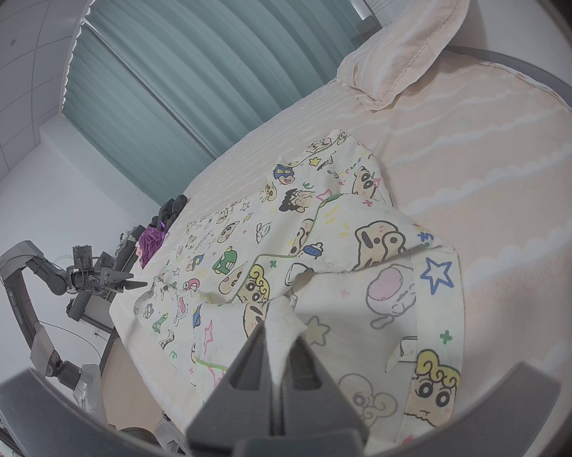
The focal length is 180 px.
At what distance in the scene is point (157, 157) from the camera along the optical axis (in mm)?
1739

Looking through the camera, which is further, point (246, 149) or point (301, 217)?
point (246, 149)

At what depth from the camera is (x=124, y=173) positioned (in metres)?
1.959

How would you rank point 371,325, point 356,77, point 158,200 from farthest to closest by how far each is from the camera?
point 158,200 → point 356,77 → point 371,325

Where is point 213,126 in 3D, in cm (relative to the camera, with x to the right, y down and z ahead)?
(-68.4, -99.6, 147.6)

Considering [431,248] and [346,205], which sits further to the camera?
[346,205]

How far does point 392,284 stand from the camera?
0.117 metres

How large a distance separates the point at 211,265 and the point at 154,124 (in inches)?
82.22

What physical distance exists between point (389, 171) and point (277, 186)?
0.170 meters

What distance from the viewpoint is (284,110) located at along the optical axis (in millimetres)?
1054

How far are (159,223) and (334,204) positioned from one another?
905 mm

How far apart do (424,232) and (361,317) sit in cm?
7.7

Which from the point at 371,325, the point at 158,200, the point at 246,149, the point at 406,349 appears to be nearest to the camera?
the point at 406,349

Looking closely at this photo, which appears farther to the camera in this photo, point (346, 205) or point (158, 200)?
point (158, 200)

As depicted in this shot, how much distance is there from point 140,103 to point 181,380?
230.1 centimetres

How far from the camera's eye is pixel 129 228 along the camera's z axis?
6.865 ft

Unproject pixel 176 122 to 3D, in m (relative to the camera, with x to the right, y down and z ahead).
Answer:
(-1.087, -1.079, 1.424)

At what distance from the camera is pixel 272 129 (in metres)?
0.784

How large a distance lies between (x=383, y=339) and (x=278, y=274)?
108 millimetres

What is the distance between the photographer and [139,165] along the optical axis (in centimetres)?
182.4

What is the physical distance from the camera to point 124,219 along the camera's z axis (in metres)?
2.028

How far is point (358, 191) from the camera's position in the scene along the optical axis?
17.9 centimetres

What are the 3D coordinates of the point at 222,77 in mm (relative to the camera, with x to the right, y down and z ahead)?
(-502, -1267, 1143)
